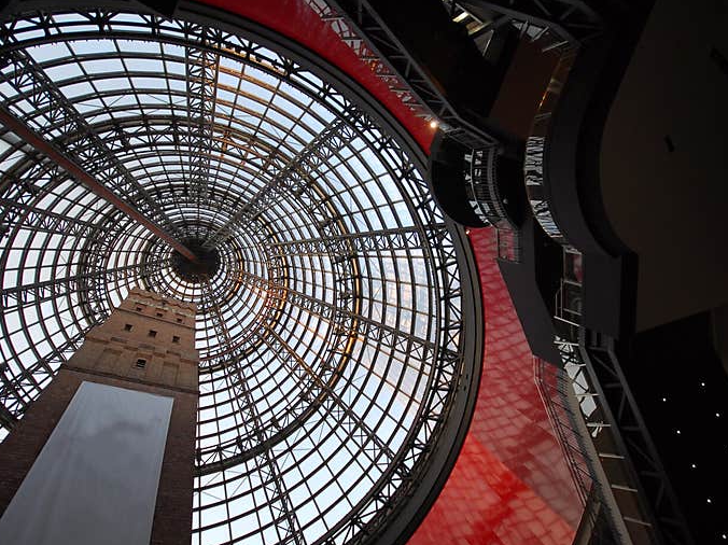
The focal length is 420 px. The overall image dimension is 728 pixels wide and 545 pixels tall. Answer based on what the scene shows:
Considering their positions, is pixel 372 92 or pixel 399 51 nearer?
pixel 399 51

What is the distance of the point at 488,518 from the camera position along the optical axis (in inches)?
683

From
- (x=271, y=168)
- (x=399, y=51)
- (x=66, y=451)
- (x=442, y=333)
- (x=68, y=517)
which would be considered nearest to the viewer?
(x=399, y=51)

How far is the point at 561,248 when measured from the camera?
10949mm

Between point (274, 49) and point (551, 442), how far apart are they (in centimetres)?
1696

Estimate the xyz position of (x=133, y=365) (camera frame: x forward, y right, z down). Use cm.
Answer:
(2469, -1363, 557)

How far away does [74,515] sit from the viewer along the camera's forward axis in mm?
12669

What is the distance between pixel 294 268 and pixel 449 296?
21579 millimetres

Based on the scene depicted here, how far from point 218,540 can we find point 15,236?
2445 centimetres

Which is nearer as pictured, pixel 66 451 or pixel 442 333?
pixel 66 451

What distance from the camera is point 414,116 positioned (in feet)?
50.7

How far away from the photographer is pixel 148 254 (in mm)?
48727

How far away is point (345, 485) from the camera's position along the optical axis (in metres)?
27.0

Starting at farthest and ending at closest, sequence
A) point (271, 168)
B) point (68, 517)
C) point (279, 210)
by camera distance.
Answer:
point (279, 210) → point (271, 168) → point (68, 517)

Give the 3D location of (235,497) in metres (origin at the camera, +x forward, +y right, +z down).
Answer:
(30.35, -9.56, 16.80)

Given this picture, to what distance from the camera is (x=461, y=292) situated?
19.7 meters

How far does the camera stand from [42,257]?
106 feet

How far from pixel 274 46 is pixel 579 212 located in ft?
37.4

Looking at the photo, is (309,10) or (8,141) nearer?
(309,10)

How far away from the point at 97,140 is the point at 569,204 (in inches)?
949

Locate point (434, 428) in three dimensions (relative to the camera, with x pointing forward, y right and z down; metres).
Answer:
(21.02, 3.66, 8.05)

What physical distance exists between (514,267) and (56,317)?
36652mm

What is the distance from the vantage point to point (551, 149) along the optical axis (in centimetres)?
921
